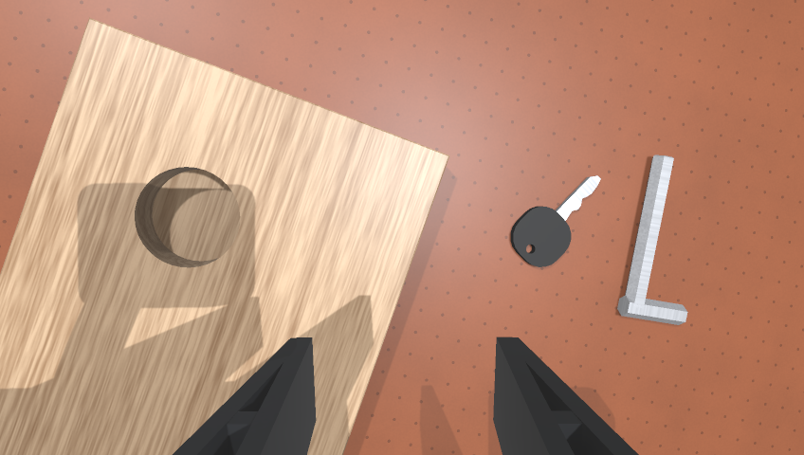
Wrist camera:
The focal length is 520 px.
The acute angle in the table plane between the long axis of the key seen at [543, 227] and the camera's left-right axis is 45 deg.
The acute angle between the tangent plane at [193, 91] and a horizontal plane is 0 deg.
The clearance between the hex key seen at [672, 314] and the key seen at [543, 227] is 0.02 m.
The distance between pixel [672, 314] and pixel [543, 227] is 0.07 m.
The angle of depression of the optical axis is 81 deg.
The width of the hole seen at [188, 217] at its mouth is 0.04 m.
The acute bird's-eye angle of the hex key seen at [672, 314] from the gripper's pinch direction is 79 deg.
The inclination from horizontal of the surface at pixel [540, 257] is 0 deg.
